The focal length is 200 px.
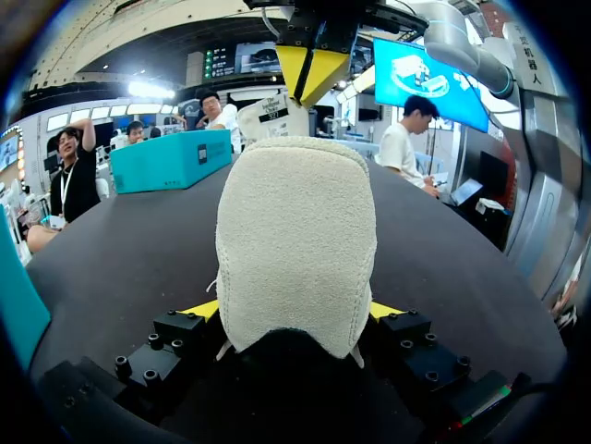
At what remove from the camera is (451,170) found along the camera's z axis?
134.0 cm

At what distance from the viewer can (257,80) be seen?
460.3 cm

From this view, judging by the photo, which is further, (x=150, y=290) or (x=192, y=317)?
(x=150, y=290)

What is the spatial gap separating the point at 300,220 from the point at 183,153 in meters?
0.449

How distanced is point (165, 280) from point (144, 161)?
40.7cm

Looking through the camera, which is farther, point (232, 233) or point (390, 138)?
point (390, 138)

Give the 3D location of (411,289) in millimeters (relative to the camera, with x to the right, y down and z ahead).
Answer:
(115, 61, 158)

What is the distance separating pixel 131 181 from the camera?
40.4cm

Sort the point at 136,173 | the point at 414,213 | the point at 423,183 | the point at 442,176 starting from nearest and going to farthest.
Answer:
the point at 414,213, the point at 136,173, the point at 423,183, the point at 442,176

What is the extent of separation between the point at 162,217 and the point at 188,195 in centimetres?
11.0

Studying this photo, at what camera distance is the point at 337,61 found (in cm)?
7.5

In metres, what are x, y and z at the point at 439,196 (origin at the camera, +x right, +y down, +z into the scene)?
(0.959, -0.197, 1.015)

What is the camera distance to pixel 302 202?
0.061 meters

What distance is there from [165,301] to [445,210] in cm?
51.8

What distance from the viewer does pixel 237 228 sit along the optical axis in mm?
63

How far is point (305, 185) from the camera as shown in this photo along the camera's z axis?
0.061 metres

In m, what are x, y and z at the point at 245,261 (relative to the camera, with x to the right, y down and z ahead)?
(-0.016, 0.012, 0.063)

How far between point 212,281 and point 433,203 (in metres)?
0.476

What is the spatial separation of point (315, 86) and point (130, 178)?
1.881ft

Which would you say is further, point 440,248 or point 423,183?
point 423,183

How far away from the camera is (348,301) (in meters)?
0.061

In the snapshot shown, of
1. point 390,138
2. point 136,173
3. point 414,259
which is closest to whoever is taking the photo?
point 414,259

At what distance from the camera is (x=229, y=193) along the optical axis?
65 millimetres
